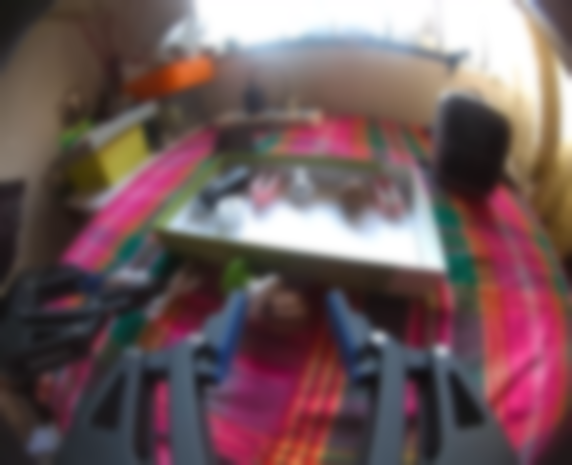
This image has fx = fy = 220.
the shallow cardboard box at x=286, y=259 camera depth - 0.150 metres
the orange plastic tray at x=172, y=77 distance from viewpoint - 0.381 metres
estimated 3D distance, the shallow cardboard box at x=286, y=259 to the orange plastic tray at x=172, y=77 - 0.554 metres
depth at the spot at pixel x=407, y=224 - 0.195 metres
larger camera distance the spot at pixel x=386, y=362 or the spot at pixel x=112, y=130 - the spot at pixel x=112, y=130
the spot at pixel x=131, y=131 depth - 0.370 metres
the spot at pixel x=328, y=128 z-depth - 0.409 metres
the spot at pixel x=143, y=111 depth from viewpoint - 0.366 metres
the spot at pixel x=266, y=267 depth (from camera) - 0.162 metres
